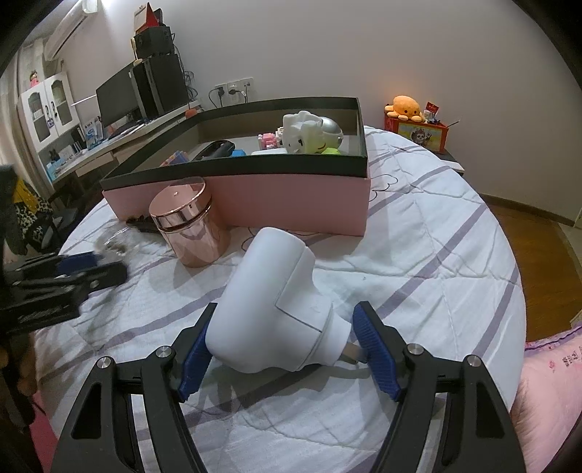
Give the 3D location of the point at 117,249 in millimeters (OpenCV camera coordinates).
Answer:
(-172, 0, 180)

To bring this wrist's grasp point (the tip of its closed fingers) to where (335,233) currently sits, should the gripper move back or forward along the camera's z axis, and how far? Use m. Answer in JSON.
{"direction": "forward", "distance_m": 0.025}

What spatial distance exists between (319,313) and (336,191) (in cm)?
7.8

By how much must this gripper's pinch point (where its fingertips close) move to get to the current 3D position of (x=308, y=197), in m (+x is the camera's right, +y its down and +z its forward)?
(0.012, -0.070, 0.011)

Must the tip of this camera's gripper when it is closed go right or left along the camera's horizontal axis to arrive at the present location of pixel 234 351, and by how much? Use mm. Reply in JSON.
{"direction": "left", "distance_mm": 20}

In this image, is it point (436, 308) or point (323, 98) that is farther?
point (323, 98)

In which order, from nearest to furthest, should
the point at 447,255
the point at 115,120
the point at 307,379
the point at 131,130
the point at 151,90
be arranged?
the point at 307,379 < the point at 447,255 < the point at 151,90 < the point at 131,130 < the point at 115,120

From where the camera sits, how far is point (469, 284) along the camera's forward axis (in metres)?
0.107

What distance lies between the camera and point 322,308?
8.8cm

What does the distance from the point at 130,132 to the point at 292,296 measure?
49.49 inches

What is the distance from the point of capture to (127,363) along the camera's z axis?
0.209 feet

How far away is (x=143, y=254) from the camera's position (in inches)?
6.66

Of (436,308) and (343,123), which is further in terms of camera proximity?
(343,123)

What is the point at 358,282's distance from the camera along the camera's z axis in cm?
12.4

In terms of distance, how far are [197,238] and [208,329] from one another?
0.076 metres

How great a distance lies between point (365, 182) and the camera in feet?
0.403

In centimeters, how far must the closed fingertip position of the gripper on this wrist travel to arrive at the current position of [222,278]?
4.8

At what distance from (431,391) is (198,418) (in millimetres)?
100

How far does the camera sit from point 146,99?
2.659 feet

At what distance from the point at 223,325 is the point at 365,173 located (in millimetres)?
108

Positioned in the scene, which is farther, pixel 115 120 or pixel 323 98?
pixel 115 120

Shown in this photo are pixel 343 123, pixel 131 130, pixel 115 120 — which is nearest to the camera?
pixel 343 123

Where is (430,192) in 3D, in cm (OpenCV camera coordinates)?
(13.5, -5.3, 17.5)

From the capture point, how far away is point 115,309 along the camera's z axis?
0.130 m

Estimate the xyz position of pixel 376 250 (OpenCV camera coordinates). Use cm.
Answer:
(5.8, 0.1, 13.8)

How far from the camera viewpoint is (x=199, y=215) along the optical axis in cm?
13.2
